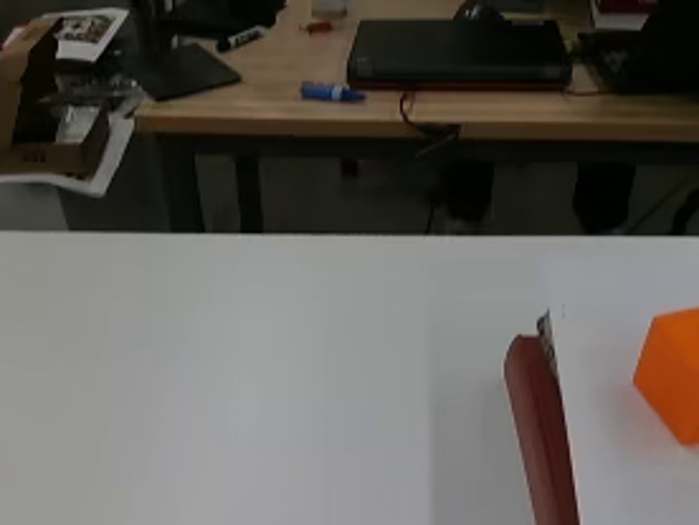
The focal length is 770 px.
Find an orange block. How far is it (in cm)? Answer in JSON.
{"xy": [667, 379], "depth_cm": 41.6}
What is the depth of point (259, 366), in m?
0.616
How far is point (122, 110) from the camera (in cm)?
168.8
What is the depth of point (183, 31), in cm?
152.5
